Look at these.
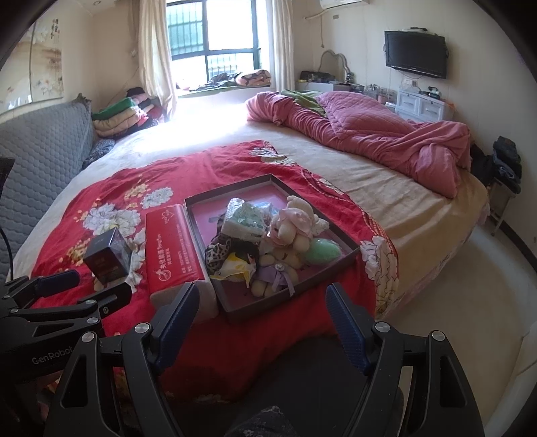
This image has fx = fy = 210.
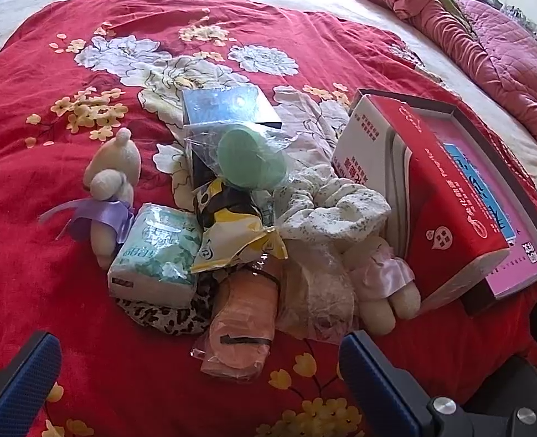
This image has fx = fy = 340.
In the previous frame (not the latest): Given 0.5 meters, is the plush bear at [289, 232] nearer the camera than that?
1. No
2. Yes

2.

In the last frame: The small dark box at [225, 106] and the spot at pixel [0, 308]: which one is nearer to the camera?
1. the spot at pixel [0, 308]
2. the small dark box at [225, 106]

1.

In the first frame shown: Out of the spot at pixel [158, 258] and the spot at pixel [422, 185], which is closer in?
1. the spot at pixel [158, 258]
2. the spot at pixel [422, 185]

1.

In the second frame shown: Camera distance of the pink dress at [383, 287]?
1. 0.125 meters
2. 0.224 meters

2.

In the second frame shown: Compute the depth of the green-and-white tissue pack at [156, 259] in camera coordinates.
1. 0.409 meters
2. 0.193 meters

2.

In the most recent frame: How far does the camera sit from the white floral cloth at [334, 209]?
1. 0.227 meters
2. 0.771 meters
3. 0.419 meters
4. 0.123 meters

1.

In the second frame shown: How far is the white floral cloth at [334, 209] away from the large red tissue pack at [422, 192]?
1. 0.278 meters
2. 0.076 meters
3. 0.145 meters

2.

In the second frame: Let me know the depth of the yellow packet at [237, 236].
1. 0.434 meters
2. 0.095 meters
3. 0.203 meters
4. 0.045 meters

3.

